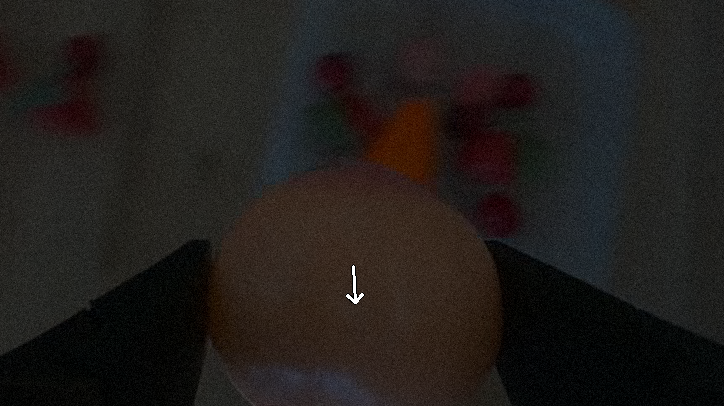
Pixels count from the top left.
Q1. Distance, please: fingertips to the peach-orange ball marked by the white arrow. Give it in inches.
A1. 1.0

